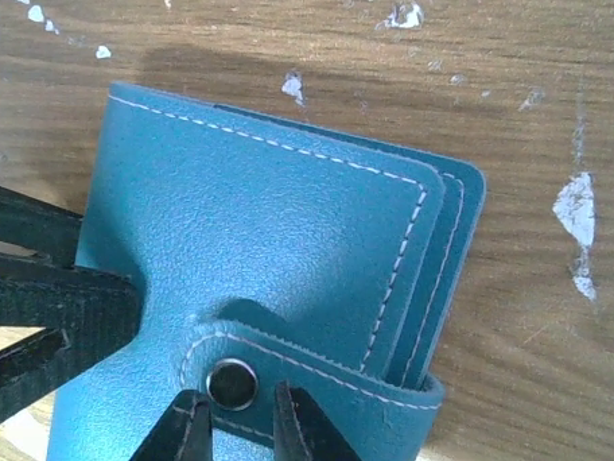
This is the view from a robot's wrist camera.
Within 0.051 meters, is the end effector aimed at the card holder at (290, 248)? Yes
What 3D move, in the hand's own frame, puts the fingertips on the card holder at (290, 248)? Right: 0.008 meters, up: 0.028 meters, forward: 0.012 meters
